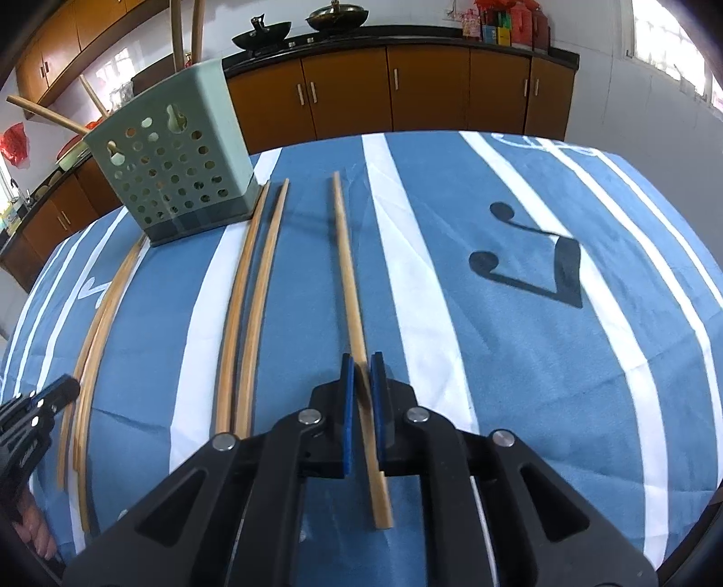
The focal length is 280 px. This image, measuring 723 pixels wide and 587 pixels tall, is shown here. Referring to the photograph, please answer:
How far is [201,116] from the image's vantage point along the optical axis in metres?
0.143

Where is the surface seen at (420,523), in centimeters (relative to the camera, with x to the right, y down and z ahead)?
(2.5, 9.6, 8.5)

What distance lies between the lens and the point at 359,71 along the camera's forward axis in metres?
0.950

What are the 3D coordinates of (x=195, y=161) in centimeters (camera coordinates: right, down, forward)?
(-13.0, -10.5, 17.3)

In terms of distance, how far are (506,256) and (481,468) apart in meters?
0.147

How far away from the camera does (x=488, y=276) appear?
16.0cm

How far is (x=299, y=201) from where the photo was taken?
9.13 inches

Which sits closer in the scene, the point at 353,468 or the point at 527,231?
the point at 353,468

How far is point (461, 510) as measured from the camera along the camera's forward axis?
0.041 meters

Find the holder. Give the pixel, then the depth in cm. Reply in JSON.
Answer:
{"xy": [177, 166], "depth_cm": 17.2}

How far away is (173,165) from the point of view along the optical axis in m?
0.169

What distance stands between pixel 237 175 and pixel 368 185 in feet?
0.377

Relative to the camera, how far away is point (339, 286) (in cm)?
16.7

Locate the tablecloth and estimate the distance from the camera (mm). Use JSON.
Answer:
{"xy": [519, 362], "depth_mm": 124}

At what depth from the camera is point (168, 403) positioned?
0.416 feet

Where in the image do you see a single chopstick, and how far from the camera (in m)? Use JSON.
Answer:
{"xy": [345, 261], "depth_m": 0.174}

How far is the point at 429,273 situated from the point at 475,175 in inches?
5.73

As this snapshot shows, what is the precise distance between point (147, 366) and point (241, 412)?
89 mm

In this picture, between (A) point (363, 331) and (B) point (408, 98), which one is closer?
(A) point (363, 331)

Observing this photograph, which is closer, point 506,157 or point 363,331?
point 363,331
